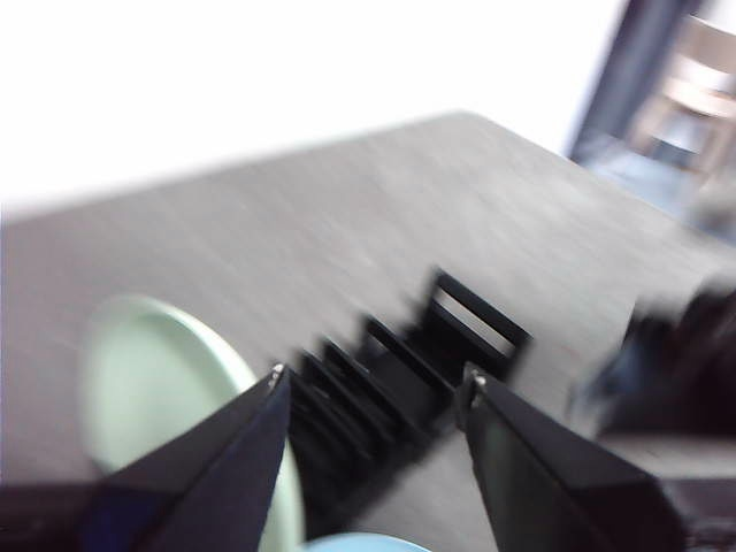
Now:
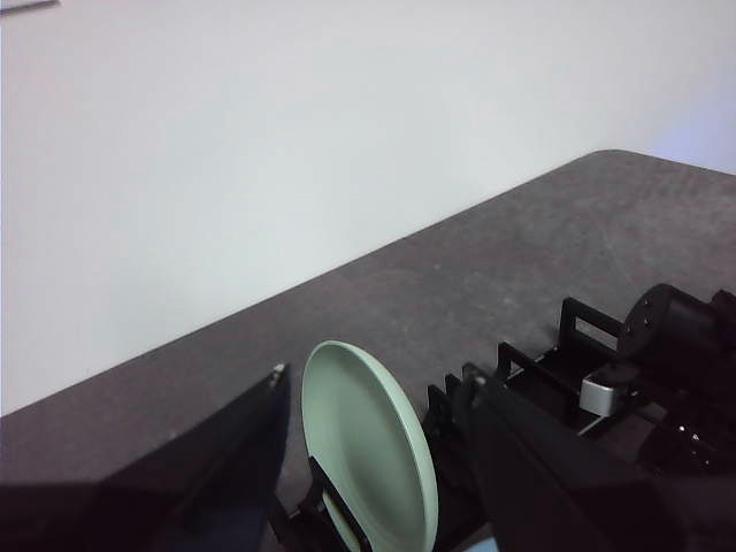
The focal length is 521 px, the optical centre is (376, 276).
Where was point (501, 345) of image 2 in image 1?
[368, 318]
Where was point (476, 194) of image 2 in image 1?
[335, 128]
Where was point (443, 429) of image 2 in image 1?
hidden
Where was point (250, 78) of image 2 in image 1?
out of view
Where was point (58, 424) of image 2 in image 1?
out of view
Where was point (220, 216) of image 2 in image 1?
out of view
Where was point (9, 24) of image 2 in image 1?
out of view
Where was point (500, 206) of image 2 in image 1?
[360, 148]
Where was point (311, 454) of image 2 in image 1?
[103, 449]
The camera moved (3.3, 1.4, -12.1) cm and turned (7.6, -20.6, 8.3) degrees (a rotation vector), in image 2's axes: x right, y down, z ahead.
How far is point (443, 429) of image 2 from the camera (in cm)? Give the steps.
Same point in image 1: hidden, so can't triangulate
Depth by eye ≈ 54.8 cm
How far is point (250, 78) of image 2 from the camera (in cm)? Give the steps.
Same point in image 1: out of view, so can't triangulate
Depth by eye ≈ 71.7 cm
